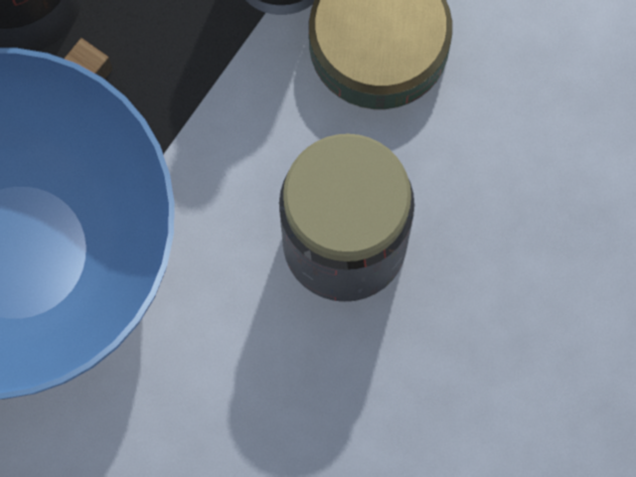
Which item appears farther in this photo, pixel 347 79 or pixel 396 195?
pixel 347 79

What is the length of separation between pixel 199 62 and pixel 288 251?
151 millimetres

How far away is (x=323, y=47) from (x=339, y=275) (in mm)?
150

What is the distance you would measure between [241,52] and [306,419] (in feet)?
0.747

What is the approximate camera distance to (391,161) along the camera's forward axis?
2.758 ft

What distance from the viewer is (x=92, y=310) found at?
3.003 feet

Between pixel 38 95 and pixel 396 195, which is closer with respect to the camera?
pixel 396 195

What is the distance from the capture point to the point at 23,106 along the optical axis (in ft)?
3.034

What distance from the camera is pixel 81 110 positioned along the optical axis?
3.003 feet

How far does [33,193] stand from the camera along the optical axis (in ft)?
3.089

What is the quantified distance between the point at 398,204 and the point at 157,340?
0.589 ft

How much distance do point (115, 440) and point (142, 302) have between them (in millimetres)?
88

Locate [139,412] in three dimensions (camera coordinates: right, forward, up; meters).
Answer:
(-0.102, 0.913, -0.100)

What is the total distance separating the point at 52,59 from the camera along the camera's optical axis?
2.902 feet

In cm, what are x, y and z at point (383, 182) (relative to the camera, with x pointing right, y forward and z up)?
(3.4, 83.8, 2.9)

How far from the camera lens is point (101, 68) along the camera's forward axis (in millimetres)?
947

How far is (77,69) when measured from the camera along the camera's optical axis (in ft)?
2.897

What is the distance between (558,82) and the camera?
0.963 metres

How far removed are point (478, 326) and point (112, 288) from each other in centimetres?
21.2

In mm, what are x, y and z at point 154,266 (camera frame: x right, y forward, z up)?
(-91, 888, -16)
